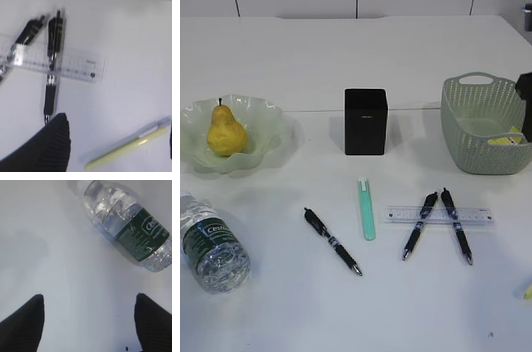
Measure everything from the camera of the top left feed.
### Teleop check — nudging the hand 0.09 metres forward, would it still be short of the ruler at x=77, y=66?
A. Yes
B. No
A.

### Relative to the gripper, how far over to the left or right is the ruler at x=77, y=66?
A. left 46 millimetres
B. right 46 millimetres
A.

